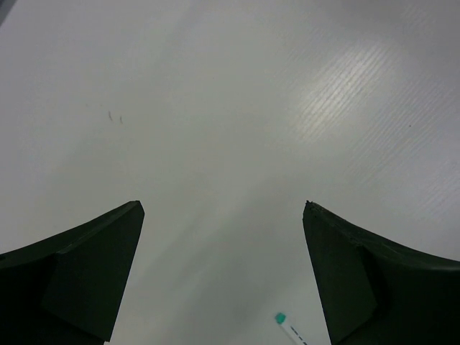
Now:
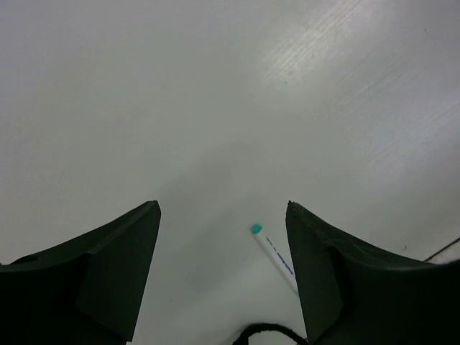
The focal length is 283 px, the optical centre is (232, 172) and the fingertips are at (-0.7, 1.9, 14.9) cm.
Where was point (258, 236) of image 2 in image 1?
[283, 326]
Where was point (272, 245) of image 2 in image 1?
[297, 334]
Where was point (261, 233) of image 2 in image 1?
[286, 324]
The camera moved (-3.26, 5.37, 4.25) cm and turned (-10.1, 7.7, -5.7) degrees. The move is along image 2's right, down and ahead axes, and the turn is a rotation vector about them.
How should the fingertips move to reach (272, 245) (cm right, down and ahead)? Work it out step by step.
Match in image 1: (297, 334)
Lens distortion: small
With the camera's turn undone = (297, 334) rotated by (10.1, -7.7, 5.7) degrees = (242, 274)
Parallax in x = 242 − 272 = -30 px
Pixels from centre = 242 − 232 = 10 px
Depth = (focal length × move right − pixels from centre × move ahead) ÷ parallax = (283 × (-3.26) − 10 × 4.25) ÷ (-30) = (-922.58 − 42.5) ÷ (-30) = -965.08 ÷ (-30) = 32.2 cm
Right of the camera = (x − centre x) × depth ÷ focal length = (272 − 232) × 32.2 ÷ 283 = 4.6 cm
Down from the camera = (y − centre y) × depth ÷ focal length = (245 − 172) × 32.2 ÷ 283 = 8.3 cm
Offset = (right, down, depth) − fingertips = (4.6, 8.3, 32.2) − (-0.7, 1.9, 14.9) = (5.3, 6.4, 17.3) cm
Would the fingertips close on that exact spot? no
